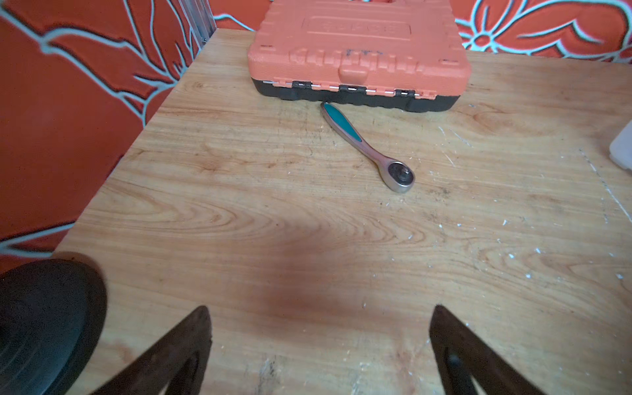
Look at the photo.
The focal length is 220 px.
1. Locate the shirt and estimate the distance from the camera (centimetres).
I can't see the shirt here.
2. Estimate depth: the embossed brand panel. Use a full sentence.
By my estimate, the embossed brand panel is 29.0 centimetres from the camera.
3. Give me the depth of the spot at pixel column 106, row 52. Use a full sentence.
Along the camera's viewing axis, the spot at pixel column 106, row 52 is 27.7 centimetres out.
